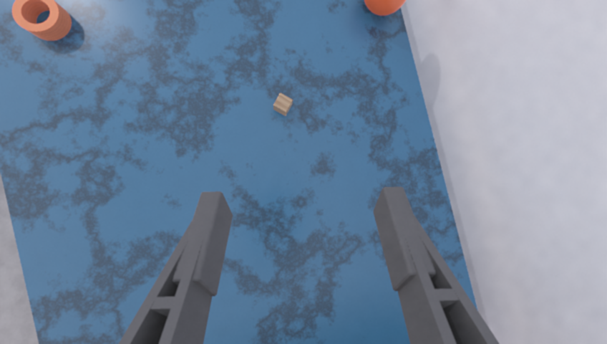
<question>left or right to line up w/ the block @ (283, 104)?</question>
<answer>left</answer>
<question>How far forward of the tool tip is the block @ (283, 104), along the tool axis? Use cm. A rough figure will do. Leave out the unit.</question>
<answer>23</answer>
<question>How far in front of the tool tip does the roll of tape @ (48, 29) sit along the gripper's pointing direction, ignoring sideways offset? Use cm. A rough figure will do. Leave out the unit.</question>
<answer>28</answer>
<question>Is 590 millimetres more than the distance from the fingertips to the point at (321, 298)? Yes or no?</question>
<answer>yes</answer>
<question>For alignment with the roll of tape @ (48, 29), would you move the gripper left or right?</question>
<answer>left</answer>
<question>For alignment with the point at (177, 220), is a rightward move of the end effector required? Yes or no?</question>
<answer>no</answer>
